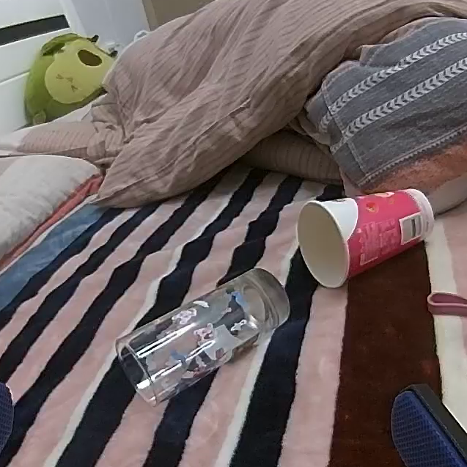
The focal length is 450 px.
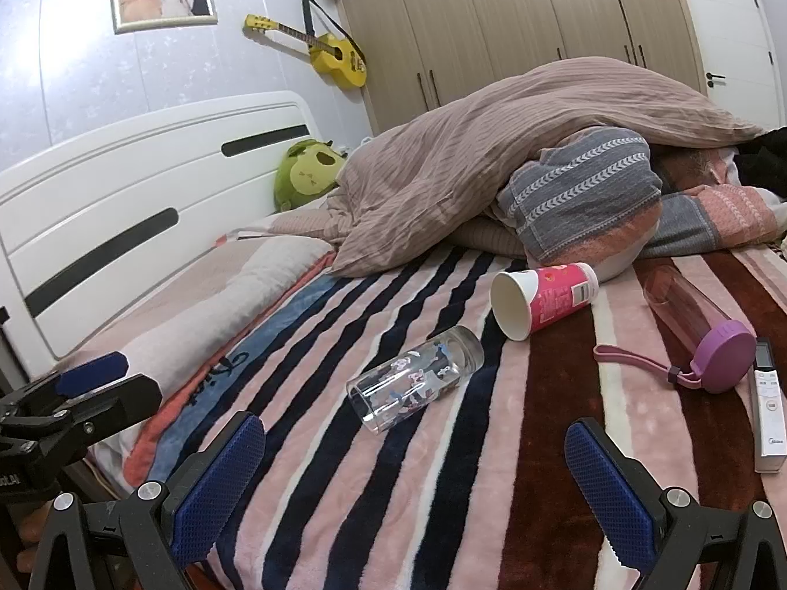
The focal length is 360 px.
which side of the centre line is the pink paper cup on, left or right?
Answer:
right
